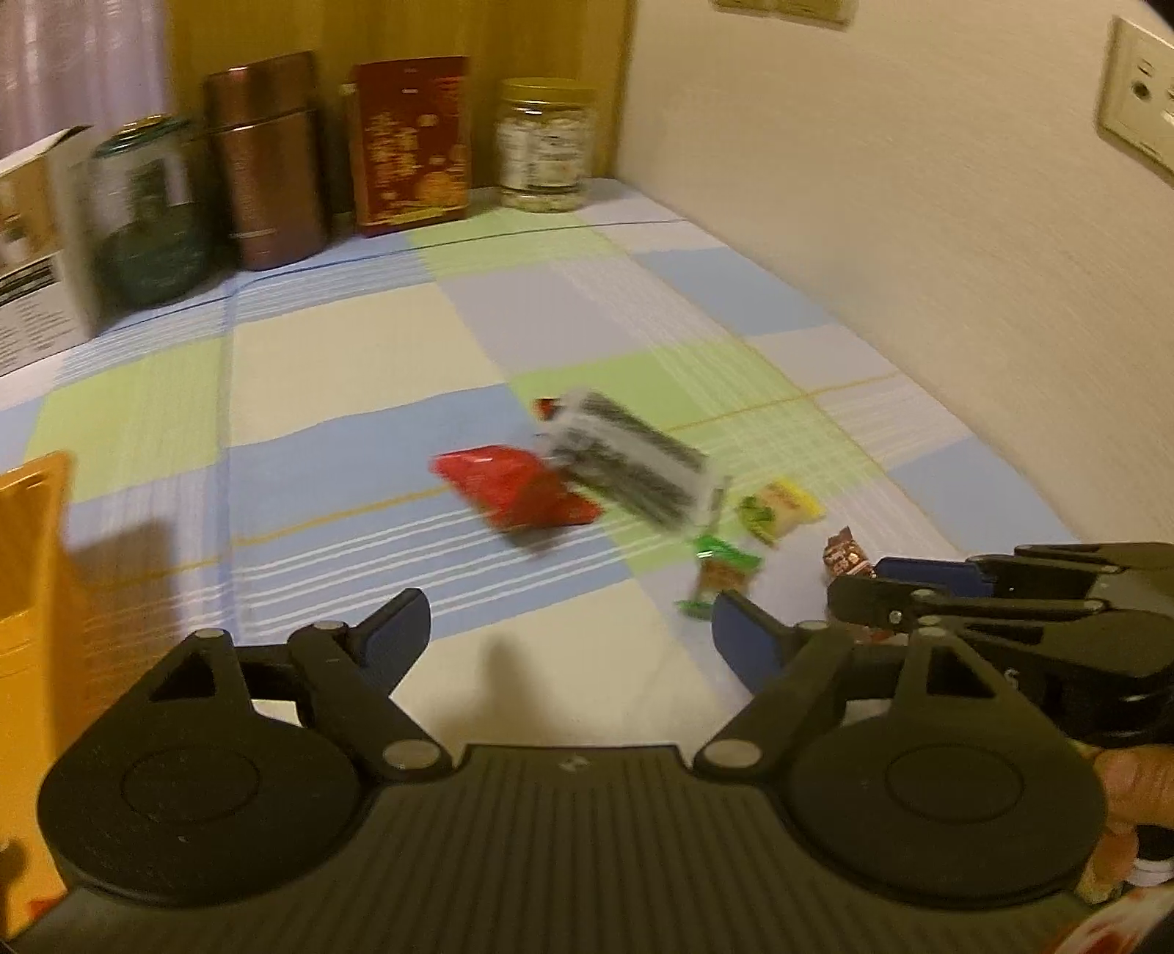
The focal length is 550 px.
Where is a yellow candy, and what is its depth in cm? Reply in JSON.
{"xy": [780, 508], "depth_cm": 24.8}
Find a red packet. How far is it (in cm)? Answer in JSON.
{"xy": [514, 486], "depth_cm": 21.0}
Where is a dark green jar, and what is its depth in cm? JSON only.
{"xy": [151, 221], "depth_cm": 32.4}
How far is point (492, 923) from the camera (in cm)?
3.5
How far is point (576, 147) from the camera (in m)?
0.485
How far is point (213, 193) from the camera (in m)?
0.370
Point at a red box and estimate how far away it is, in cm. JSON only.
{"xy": [412, 144], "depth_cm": 41.8}
